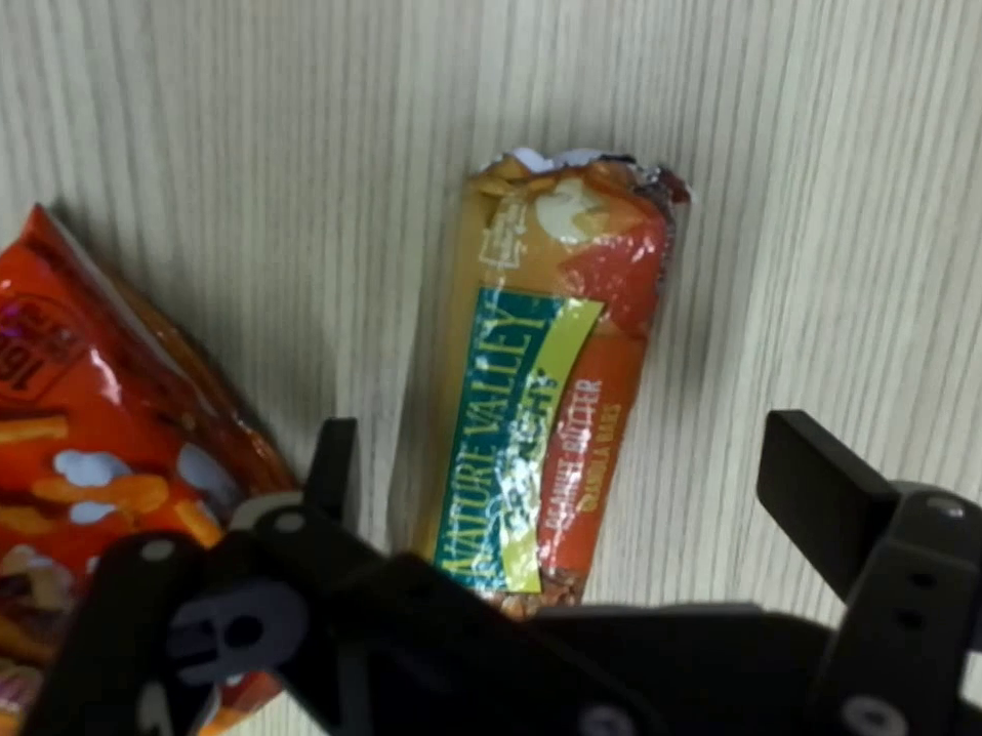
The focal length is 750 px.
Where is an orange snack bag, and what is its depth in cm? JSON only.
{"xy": [565, 232], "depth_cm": 14.5}
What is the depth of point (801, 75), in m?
0.17
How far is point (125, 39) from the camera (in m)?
0.15
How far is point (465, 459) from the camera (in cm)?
15.8
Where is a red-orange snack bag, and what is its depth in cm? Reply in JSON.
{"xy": [65, 439], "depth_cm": 13.3}
